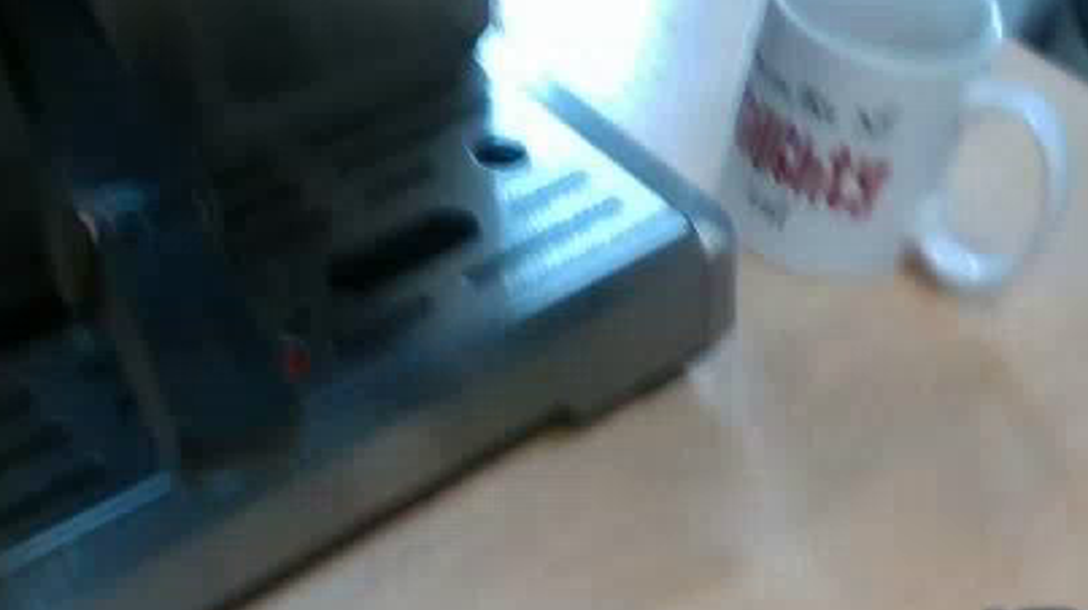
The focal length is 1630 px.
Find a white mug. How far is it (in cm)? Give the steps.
Location: (803, 163)
Endpoints: (747, 90), (1063, 133)
Apparent size = sqrt((1063 - 747)^2 + (133 - 90)^2) = 319 px
Real size: about 10.5 cm
Distance from the camera = focal length * real size / apparent size = 1630 * 10.5 / 319 = 53.7 cm
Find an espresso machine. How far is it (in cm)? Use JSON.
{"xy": [117, 225], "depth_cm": 26.8}
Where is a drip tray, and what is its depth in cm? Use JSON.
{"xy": [471, 265], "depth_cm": 48.4}
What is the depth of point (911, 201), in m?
0.567
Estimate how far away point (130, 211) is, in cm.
27.0
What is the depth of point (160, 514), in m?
0.406
